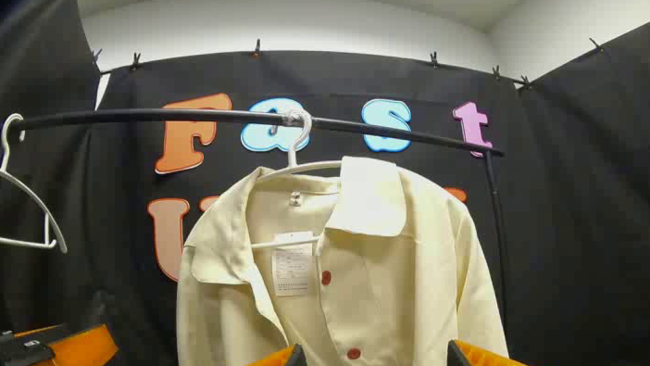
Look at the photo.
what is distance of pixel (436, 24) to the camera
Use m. 2.086
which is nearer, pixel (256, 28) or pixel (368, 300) pixel (368, 300)
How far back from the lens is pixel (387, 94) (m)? 1.160
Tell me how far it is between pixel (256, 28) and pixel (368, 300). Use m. 2.062
